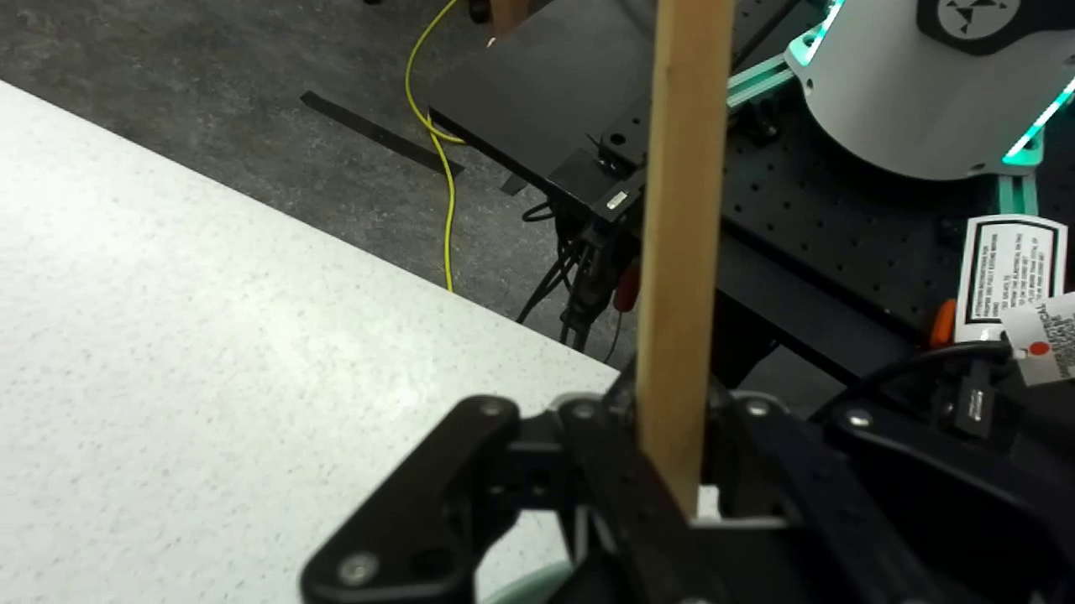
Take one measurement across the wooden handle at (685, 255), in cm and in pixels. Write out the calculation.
True span ≈ 1.6 cm
Endpoints: (642, 253), (716, 258)
Apparent span = √((716 − 642)² + (258 − 253)²) = 74 px
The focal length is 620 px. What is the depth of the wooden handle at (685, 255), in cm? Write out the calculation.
Depth = focal length × true span ÷ apparent span = 620 × 1.6 ÷ 74 = 13.4 cm
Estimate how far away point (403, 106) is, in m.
1.564
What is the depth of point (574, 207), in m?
0.448
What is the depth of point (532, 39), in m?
0.524
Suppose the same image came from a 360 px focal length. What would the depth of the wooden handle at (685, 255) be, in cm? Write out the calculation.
Depth = focal length × true span ÷ apparent span = 360 × 1.6 ÷ 74 = 7.8 cm
